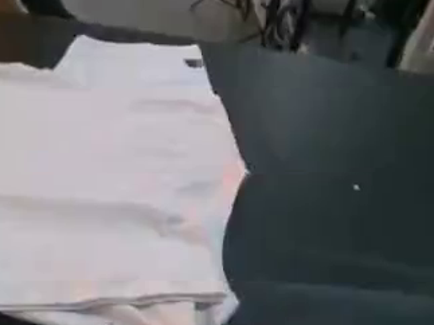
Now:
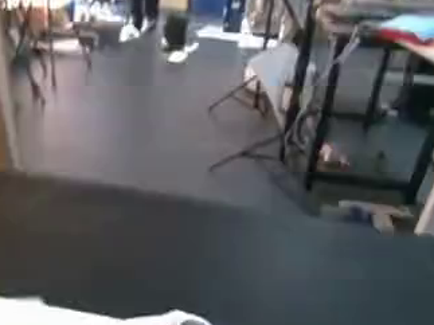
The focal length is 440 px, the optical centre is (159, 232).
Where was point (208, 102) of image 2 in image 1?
[190, 2]
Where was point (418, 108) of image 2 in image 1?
[394, 10]
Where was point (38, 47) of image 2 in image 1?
out of view
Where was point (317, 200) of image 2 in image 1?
hidden
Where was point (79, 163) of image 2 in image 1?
hidden
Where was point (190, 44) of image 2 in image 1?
out of view
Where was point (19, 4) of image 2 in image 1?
out of view
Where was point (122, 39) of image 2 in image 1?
out of view
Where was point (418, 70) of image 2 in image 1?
out of view
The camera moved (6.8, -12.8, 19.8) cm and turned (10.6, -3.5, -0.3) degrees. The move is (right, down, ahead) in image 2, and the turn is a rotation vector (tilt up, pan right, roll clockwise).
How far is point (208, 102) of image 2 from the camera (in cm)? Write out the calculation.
Same point in image 1: (190, 2)
Lens distortion: small
Corrected for the turn = (190, 2) rotated by (-10.6, 3.5, 0.3) degrees = (215, 97)
Parallax in x = 215 - 208 = 7 px, too small to triangulate
Depth by eye: about 349.0 cm
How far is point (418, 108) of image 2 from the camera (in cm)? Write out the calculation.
Same point in image 1: (394, 10)
Lens distortion: too large to triangulate
Depth by eye: about 348.9 cm
